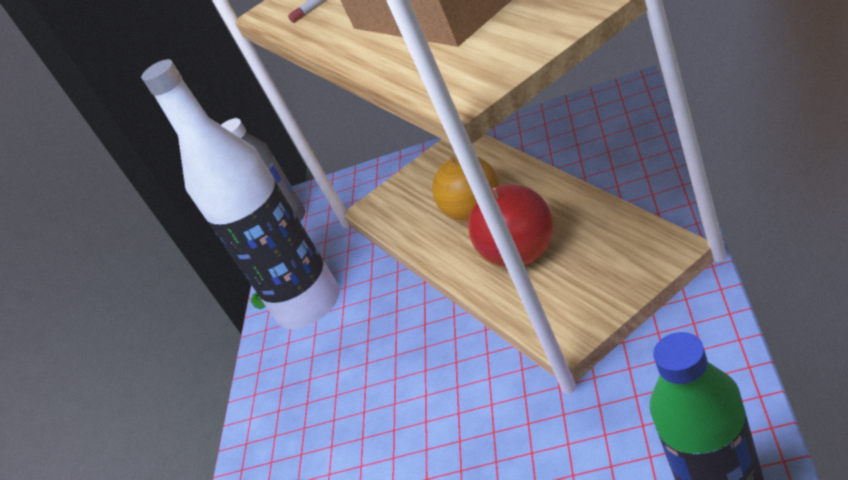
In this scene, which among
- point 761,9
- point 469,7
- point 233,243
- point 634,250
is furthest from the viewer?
point 761,9

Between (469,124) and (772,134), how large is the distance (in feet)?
5.562

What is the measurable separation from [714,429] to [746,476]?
0.199ft

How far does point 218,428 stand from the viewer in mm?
2124

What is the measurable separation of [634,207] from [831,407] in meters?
0.889

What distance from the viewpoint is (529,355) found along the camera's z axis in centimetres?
83.3

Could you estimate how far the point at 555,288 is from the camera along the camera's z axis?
869 mm

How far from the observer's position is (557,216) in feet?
3.093

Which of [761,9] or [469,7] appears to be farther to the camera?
[761,9]

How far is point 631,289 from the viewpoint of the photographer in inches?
32.77

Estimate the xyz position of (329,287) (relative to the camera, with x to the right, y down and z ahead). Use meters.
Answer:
(-0.098, 0.049, 0.992)

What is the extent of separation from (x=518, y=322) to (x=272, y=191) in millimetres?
266

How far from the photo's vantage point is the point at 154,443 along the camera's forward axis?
7.112 ft

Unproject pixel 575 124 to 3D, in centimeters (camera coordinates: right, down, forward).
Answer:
(17.0, -13.0, 107.5)

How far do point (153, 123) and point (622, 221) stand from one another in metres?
1.323

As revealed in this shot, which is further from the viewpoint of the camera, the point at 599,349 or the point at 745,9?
the point at 745,9

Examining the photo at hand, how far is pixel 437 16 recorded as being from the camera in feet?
2.342

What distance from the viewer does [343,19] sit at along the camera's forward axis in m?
0.841

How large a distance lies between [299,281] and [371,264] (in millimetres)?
97

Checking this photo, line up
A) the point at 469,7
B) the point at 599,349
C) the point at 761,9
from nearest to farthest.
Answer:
the point at 469,7 → the point at 599,349 → the point at 761,9

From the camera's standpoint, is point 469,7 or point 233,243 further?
point 233,243

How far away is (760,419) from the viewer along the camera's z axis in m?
0.708

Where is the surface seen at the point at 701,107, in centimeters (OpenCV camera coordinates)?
(67.3, -32.1, 232.2)
